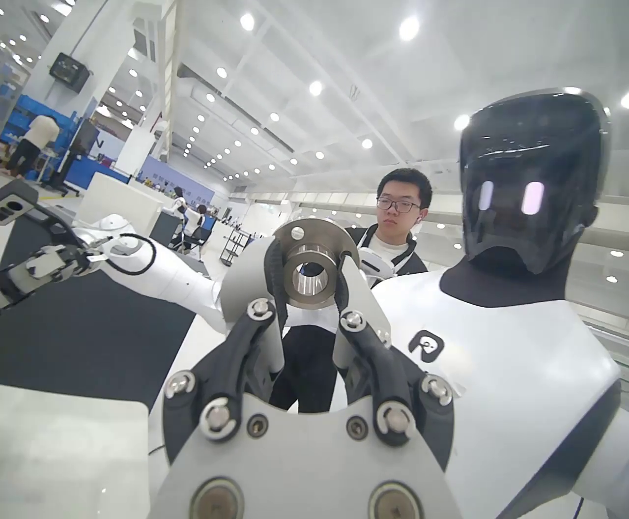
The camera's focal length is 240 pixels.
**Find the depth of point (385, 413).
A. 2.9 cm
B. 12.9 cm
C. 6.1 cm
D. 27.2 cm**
C. 6.1 cm

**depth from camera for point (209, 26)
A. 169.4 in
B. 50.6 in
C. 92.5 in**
A. 169.4 in

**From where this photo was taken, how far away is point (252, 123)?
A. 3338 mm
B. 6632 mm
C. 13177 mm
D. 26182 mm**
B. 6632 mm

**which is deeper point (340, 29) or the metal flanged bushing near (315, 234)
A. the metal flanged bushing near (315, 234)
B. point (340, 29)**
B. point (340, 29)

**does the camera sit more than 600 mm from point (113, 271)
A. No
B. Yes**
A. No

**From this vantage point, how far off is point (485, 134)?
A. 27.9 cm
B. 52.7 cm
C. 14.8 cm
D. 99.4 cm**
A. 27.9 cm

